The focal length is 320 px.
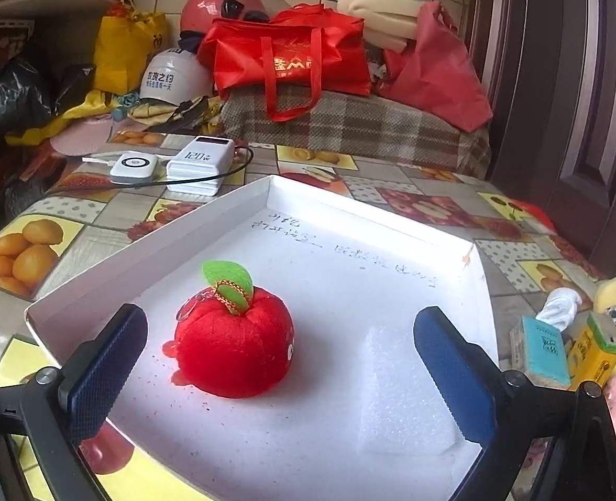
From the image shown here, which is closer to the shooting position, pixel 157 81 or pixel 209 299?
pixel 209 299

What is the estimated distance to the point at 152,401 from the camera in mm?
148

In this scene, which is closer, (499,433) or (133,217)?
(499,433)

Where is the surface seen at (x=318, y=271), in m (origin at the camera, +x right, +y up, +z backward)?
(0.009, -0.019, -0.290)

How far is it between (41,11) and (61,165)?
1.591 ft

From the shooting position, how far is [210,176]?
366mm

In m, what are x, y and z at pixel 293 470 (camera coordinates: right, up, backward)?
(-0.004, -0.111, -0.135)

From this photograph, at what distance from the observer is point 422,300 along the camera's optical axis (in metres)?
0.281

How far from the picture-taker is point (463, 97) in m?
0.683

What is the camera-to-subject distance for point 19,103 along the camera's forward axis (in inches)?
20.50

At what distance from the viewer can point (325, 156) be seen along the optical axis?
61.7 cm

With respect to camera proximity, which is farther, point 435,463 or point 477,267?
point 477,267

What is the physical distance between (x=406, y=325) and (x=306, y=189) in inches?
7.51

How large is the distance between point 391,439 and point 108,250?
0.266 meters

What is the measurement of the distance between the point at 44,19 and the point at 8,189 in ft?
1.929

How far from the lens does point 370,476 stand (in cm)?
13.7

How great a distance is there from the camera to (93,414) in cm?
6.3

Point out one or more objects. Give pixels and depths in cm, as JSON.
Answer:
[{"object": "red plush apple", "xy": [234, 348], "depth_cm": 14.6}, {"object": "white foam block", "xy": [405, 398], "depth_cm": 18.4}, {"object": "white tray", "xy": [85, 298], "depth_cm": 16.4}]
